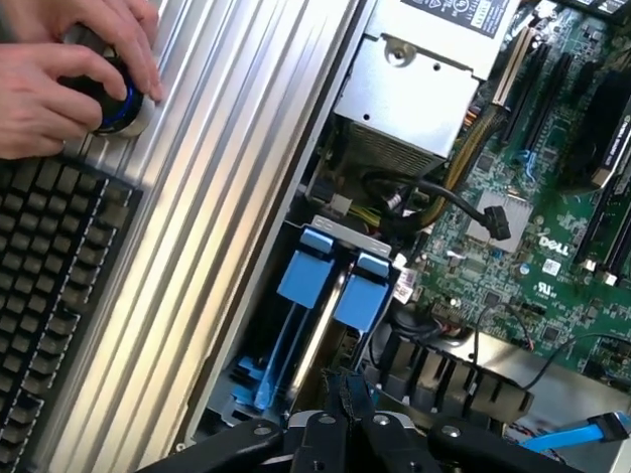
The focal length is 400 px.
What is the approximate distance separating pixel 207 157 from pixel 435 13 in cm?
24.4

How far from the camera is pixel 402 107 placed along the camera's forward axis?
200 millimetres

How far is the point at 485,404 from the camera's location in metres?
0.269

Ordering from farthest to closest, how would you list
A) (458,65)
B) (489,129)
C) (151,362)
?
(151,362) → (489,129) → (458,65)

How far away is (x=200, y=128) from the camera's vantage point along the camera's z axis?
37.6 cm

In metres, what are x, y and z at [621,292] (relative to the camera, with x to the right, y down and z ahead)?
(0.263, 0.048, 0.339)

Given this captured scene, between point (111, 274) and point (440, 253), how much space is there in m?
0.309

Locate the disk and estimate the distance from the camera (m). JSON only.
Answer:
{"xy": [317, 342], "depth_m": 0.218}

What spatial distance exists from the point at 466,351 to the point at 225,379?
22.4 centimetres

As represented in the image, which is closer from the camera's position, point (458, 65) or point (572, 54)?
point (458, 65)

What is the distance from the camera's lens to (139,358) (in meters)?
0.377

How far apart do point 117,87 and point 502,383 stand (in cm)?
36.9

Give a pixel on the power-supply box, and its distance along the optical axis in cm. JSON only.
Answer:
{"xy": [424, 85], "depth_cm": 20.0}

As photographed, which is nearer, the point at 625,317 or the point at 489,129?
the point at 489,129

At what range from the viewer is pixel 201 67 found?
377 millimetres

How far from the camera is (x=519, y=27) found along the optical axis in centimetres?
33.8

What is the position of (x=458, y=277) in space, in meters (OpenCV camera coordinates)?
(0.124, 0.035, 0.344)

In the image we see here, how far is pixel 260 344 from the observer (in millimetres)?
255

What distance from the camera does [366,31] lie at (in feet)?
0.654
